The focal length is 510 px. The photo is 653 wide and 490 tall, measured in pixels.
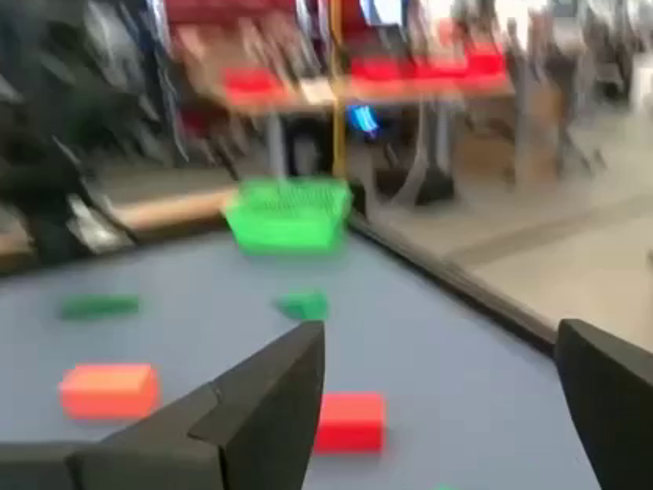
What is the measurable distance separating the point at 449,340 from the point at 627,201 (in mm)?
3224

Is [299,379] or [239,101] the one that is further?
[239,101]

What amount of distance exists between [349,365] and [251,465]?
38.3cm

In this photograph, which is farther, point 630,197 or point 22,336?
point 630,197

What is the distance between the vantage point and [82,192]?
668 mm

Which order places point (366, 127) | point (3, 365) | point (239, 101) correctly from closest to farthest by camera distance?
point (3, 365) → point (239, 101) → point (366, 127)

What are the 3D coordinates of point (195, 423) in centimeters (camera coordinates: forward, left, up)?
(6.4, 1.6, -2.2)

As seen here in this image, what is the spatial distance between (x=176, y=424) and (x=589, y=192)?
368.2 cm

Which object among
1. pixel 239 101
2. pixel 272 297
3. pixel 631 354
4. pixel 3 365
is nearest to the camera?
pixel 631 354

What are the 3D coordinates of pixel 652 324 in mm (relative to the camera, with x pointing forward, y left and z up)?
(1875, -1304, -318)

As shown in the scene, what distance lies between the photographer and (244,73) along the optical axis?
2.426 metres

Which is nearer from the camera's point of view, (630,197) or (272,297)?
(272,297)

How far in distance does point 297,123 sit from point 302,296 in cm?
279.5

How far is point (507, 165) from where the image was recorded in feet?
11.217

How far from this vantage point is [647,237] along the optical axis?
2.595 metres

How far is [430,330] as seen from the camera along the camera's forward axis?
484mm

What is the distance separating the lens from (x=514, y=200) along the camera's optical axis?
10.343 feet

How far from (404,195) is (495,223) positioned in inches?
23.20

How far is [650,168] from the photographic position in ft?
11.984

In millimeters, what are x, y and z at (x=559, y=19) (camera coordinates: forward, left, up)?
(3043, -1470, 1424)

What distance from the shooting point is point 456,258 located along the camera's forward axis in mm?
2439

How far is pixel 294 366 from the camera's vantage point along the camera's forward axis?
0.271ft

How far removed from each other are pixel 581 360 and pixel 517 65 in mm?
3416
